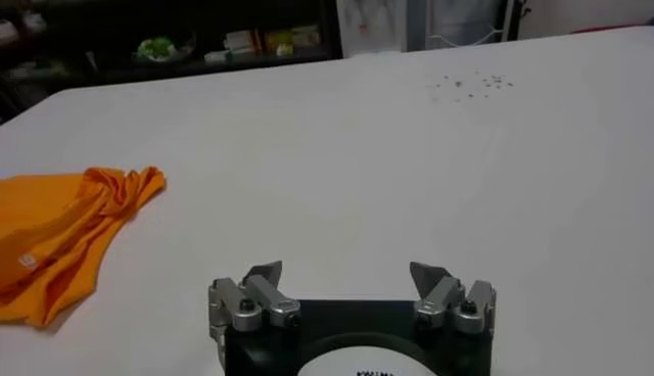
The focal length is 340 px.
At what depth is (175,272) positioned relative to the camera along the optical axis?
310 millimetres

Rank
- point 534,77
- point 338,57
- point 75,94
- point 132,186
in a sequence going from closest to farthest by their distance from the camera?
point 132,186 < point 534,77 < point 75,94 < point 338,57

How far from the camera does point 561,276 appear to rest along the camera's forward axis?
0.823ft

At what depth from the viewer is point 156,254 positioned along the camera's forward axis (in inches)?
13.03

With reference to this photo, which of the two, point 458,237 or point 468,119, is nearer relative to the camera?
point 458,237

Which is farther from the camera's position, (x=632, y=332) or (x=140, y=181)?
(x=140, y=181)

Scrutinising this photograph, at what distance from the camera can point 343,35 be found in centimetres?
152.2

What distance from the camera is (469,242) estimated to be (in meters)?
0.286

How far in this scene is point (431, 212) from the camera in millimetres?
319

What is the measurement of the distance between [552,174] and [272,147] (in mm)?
322

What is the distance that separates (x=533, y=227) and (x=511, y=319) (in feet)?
0.307

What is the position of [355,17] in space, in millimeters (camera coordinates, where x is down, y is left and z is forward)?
(-758, -107, 1470)

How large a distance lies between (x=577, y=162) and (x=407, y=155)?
0.170m

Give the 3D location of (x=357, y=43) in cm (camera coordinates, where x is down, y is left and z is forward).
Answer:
(-67.7, -12.1, 154.1)

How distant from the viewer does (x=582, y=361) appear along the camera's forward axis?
0.207 m

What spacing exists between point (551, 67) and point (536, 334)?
44.1 cm

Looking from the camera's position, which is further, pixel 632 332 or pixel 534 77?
pixel 534 77

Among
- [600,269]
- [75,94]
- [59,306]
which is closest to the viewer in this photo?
[600,269]

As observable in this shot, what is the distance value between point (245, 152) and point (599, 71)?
1.659 ft

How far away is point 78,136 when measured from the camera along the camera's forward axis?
57.5cm

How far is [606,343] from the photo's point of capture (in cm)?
21.2

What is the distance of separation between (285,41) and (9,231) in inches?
64.72

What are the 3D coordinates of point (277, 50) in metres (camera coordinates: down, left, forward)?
(-0.738, 0.279, 1.766)
